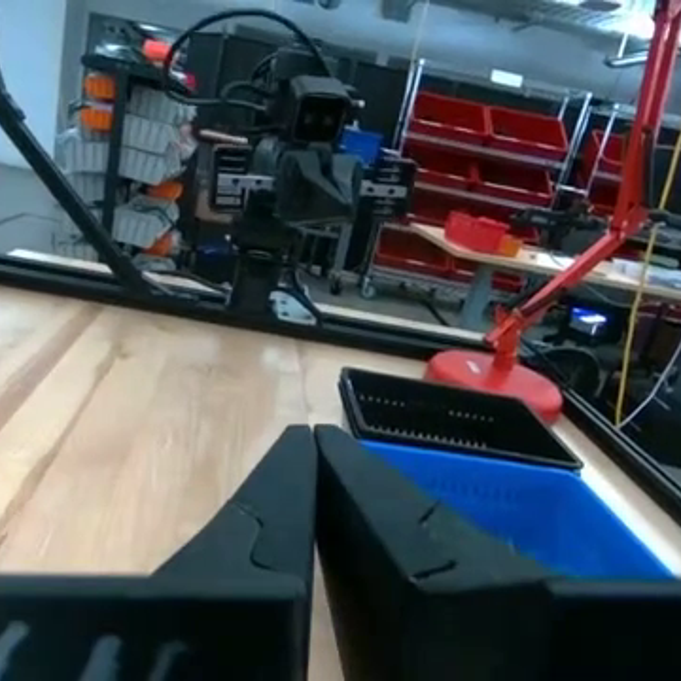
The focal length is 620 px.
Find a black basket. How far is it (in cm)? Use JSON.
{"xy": [409, 413], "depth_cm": 50.0}
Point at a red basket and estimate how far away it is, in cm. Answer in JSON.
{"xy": [526, 133], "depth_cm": 354.6}
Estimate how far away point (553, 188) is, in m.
3.563
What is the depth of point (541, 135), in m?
3.552
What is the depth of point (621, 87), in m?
4.115
